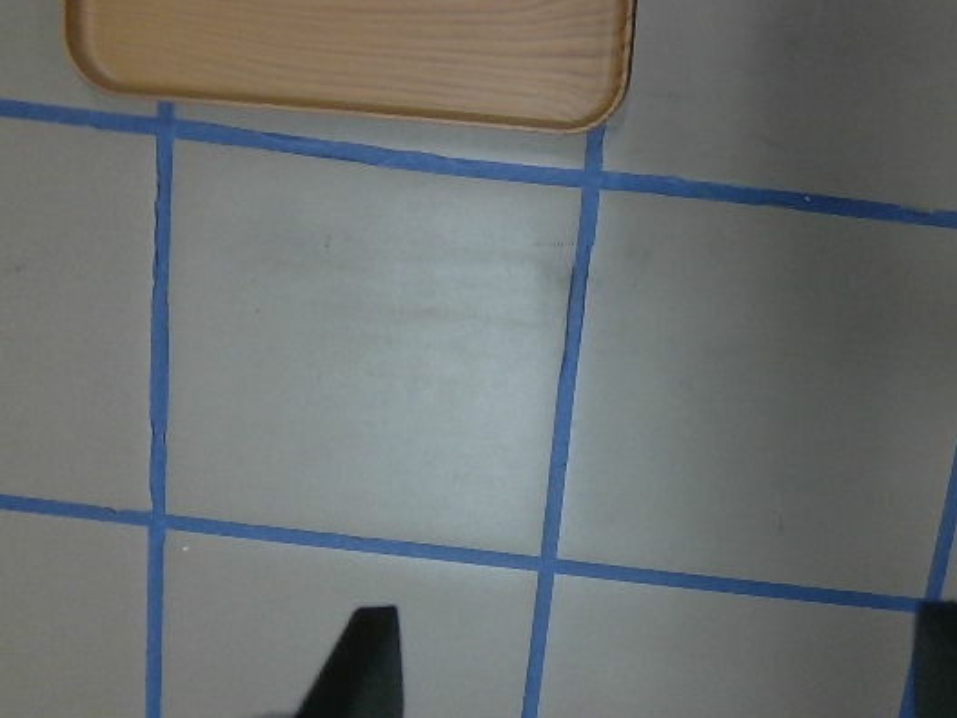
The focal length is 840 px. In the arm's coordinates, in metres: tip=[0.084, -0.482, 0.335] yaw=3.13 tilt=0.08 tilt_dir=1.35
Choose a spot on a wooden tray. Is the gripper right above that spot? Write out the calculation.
Wooden tray: at (465, 0)
Where the gripper would land: (616, 316)
Offset right in the picture ≈ -0.081 m
Offset up in the picture ≈ 0.175 m
Picture right, in the arm's axes = (cos(yaw), sin(yaw)) = (cos(3.13), sin(3.13)) = (-1.000, 0.012)
Picture up, in the arm's axes = (-sin(yaw), cos(yaw)) = (-0.012, -1.000)
Move = offset right × picture right + offset up × picture up = -0.081 × (-1.000, 0.012) + 0.175 × (-0.012, -1.000) = (0.079, -0.176) m
New position = tip + move = (0.084, -0.482) + (0.079, -0.176) = (0.163, -0.658) m
Distance to move = √(0.079² + (-0.176)²) = 0.193 m
Lined up (within 0.02 m)? 0.193 ≥ 0.02, so no
